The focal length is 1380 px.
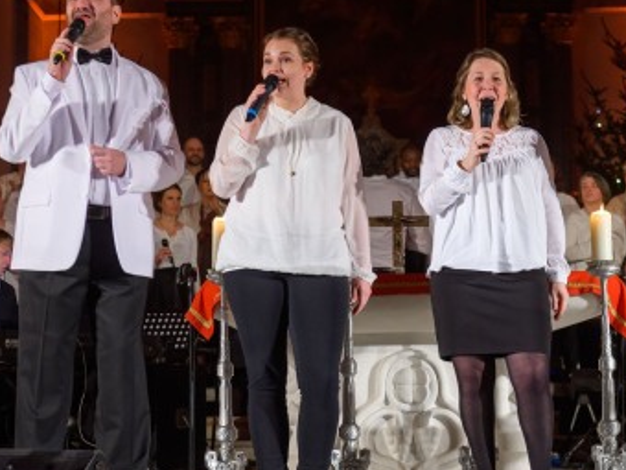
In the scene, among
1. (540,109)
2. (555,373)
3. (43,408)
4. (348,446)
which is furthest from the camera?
(540,109)

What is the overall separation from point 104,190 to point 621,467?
241 cm

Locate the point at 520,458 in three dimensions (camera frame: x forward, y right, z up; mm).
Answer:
(6071, 914, -983)

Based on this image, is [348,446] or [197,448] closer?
[348,446]

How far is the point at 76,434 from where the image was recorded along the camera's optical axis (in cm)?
845

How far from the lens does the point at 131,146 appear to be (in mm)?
4543

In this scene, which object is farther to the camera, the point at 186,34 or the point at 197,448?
the point at 186,34

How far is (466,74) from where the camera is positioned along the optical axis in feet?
15.8

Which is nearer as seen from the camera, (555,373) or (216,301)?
(216,301)

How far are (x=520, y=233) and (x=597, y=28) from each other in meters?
12.6

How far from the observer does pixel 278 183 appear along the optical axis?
473cm

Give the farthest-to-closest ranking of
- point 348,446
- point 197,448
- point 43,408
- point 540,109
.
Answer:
point 540,109 > point 197,448 > point 348,446 > point 43,408

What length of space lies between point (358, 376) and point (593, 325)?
3.75m

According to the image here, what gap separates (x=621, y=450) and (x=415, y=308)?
1287 mm

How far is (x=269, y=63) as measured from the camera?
4784 millimetres

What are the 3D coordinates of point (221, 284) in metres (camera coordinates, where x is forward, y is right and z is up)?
(5.15, -0.34, -0.18)

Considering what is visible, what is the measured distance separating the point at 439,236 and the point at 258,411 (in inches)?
34.6

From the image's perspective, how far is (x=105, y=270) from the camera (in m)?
4.38

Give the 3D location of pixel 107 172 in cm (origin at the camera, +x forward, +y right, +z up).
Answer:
(431, -64, 20)

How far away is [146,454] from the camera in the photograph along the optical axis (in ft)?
14.6

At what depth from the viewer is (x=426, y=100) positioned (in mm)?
16703

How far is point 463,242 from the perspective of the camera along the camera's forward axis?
4.77 m

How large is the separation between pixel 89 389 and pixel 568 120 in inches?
382
